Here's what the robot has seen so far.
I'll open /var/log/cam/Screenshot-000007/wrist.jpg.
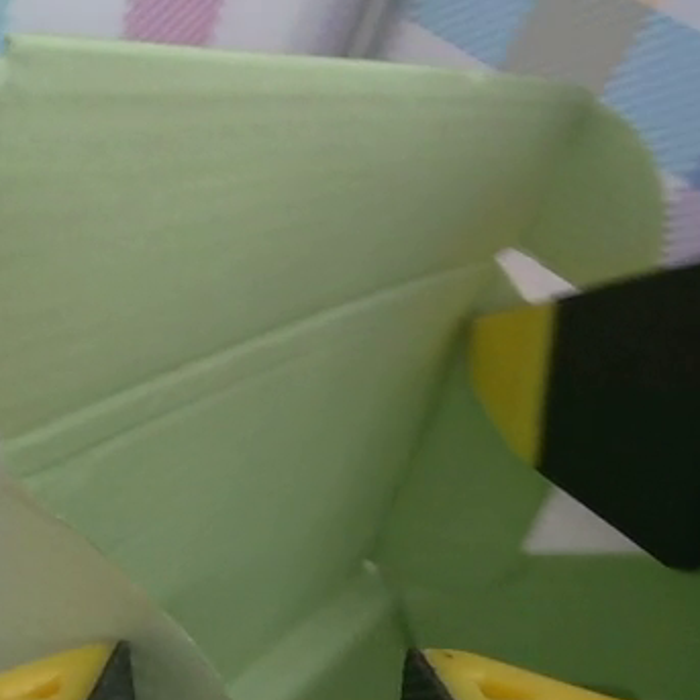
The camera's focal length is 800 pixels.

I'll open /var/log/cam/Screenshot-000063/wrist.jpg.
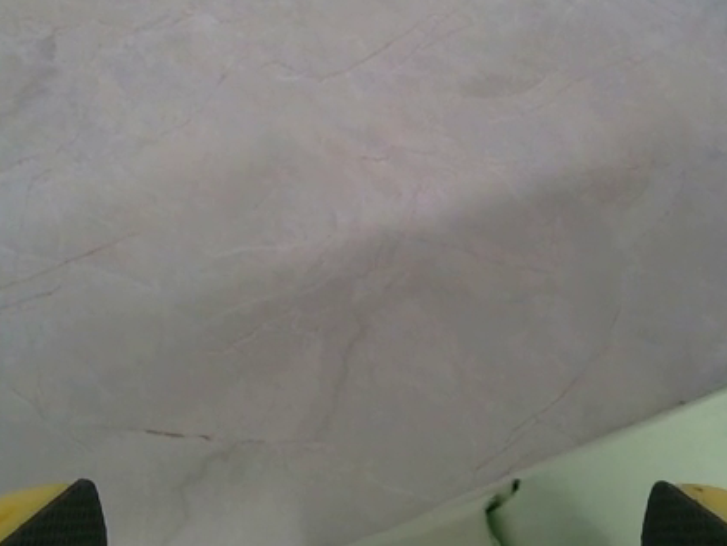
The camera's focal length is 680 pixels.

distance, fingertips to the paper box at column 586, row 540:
3.1 cm.
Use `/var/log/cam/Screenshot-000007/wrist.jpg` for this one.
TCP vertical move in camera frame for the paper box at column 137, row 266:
Up.
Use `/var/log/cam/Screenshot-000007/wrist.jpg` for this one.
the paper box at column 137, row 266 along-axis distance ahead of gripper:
2.6 cm.
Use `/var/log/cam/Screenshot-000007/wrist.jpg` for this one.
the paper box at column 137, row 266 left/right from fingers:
1.6 cm left.
